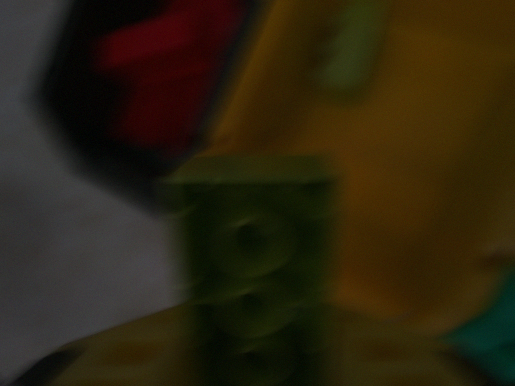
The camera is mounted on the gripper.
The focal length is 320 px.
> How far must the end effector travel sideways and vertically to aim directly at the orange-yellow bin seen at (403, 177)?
Right 85 mm, then up 2 mm
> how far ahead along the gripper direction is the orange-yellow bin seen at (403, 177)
102 mm
